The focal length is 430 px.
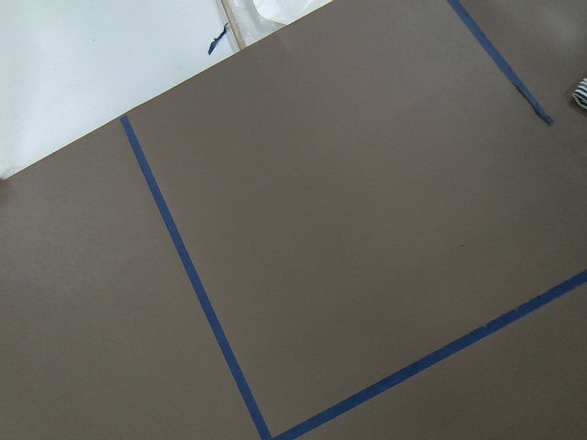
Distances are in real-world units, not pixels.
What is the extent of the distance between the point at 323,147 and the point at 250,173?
0.085 m

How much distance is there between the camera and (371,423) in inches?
15.86

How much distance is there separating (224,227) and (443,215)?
0.231 m

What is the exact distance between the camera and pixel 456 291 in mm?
419

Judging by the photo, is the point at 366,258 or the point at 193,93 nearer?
the point at 366,258

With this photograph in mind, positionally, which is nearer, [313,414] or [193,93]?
[313,414]

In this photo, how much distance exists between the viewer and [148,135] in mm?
503

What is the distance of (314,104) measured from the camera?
483 millimetres

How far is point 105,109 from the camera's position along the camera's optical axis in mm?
634

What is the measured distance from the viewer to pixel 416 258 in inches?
16.96

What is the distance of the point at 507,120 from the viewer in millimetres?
449

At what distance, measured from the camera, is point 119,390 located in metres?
0.441

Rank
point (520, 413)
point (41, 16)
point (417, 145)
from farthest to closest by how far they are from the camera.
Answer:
point (41, 16) → point (417, 145) → point (520, 413)

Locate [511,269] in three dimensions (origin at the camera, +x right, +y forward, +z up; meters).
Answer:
(0.212, 0.416, -0.046)

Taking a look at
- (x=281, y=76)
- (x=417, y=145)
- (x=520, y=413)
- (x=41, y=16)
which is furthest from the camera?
(x=41, y=16)

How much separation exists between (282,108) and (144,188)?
18.2 centimetres

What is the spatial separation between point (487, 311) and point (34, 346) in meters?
0.475

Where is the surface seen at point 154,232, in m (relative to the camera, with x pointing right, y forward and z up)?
(-0.155, 0.474, -0.011)

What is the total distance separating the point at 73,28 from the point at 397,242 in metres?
0.614

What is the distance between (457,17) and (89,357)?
0.552m

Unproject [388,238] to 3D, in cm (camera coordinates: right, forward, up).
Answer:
(9.7, 43.9, -1.7)

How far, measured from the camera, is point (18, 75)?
67.3 cm

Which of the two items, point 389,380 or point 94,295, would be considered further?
point 94,295
